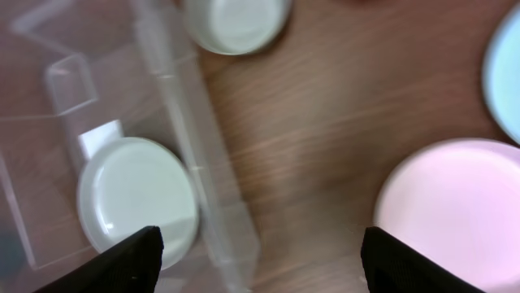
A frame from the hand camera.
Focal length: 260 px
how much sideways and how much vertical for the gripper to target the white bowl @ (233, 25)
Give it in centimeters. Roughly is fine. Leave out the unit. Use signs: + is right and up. [-3, 7]
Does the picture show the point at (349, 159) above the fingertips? yes
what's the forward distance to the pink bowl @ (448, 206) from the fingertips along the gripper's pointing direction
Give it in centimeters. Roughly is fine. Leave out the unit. 17
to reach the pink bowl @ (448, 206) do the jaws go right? yes
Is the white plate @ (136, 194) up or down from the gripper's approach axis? down
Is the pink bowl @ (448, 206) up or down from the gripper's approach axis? down
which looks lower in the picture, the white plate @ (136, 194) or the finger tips the finger tips
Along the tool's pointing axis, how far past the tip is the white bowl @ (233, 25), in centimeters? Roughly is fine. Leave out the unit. 30
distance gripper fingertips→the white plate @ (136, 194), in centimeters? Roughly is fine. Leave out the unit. 33
